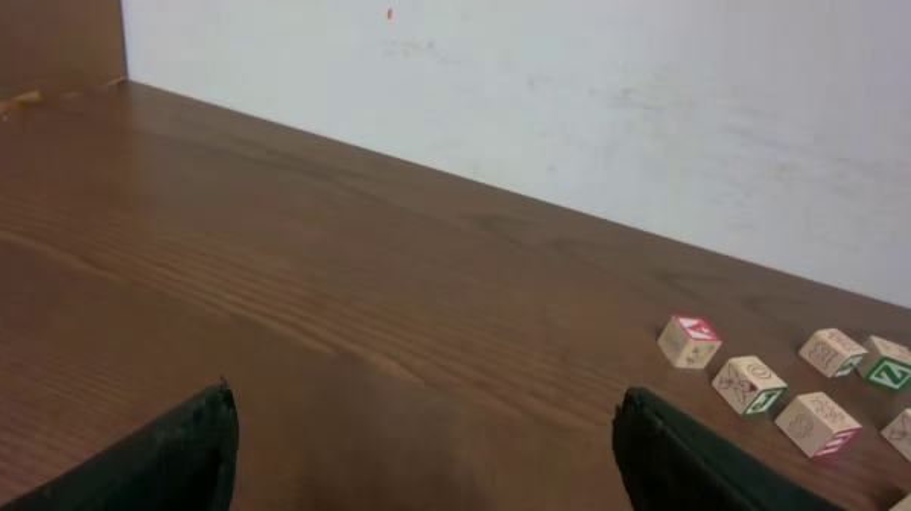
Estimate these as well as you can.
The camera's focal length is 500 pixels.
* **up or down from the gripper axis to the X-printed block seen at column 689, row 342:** down
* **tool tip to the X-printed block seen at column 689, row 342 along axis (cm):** 23.7
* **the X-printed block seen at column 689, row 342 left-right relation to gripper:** right
